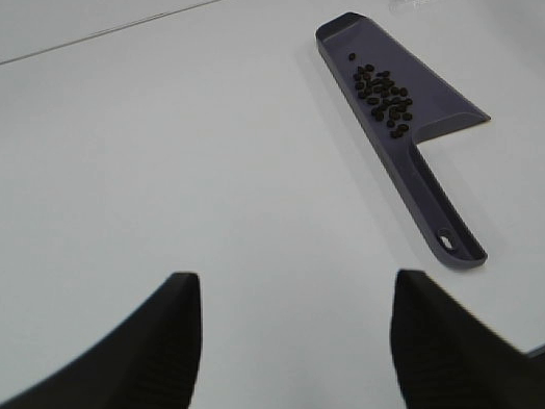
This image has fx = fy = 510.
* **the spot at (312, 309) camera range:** 16 in.
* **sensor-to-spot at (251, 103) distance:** 22 in.
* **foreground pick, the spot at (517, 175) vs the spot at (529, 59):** The spot at (517, 175).
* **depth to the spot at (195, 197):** 19 in.
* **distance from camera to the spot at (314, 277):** 16 in.
